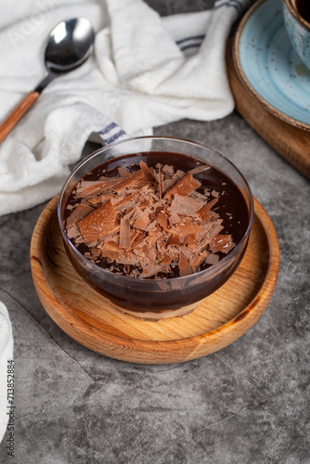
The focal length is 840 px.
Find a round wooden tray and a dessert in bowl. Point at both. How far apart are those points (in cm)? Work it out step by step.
Round wooden tray: at (162, 332), depth ≈ 51.7 cm
Dessert in bowl: at (156, 224), depth ≈ 49.8 cm
Difference in the image plane ≈ 6.7 cm
Depth difference = 51.7 − 49.8 = 1.9 cm
Distance = √(difference in the image plane² + depth difference²) = √(6.7² + 1.9²) = 7.0 cm
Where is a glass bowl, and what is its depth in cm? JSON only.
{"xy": [171, 287], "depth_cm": 47.5}
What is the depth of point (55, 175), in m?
0.625
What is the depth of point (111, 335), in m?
0.505
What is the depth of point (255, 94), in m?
0.635
